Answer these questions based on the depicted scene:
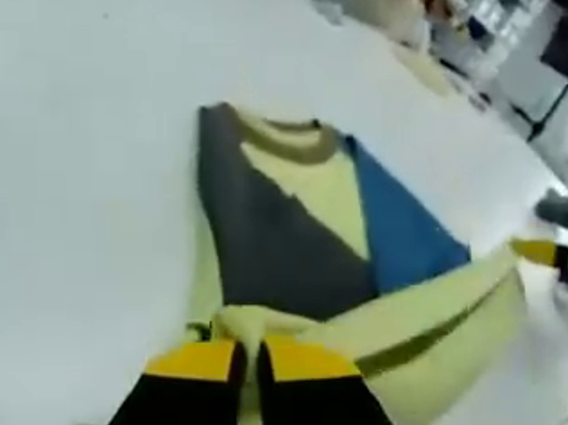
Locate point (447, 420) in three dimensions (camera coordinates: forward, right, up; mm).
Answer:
(230, 121, -153)

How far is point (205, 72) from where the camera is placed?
38.6 centimetres

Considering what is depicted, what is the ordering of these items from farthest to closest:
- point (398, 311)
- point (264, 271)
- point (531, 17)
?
point (531, 17) > point (264, 271) > point (398, 311)

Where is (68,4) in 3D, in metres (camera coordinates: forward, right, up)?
(0.347, -0.250, 0.240)

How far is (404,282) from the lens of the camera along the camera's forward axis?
30.1 centimetres

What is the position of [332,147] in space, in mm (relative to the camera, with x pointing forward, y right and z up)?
(401, 52, 68)

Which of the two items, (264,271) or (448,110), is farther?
(448,110)

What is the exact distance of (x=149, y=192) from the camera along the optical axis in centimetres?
23.8

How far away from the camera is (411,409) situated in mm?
181

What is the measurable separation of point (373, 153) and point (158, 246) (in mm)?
324

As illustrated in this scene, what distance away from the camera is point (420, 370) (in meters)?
0.20

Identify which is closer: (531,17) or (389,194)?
(389,194)

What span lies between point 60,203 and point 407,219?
1.017ft

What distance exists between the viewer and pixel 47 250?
17.3 centimetres

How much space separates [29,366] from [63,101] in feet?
0.66

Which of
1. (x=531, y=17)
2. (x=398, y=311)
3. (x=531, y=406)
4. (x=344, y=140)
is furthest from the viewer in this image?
(x=531, y=17)

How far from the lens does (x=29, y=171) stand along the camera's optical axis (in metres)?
0.19

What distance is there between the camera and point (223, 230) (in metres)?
0.24

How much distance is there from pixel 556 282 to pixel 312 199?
1.542 feet

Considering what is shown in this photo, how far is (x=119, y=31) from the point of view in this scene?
0.36 meters

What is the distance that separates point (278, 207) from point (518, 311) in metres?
0.24

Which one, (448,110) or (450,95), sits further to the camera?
(450,95)
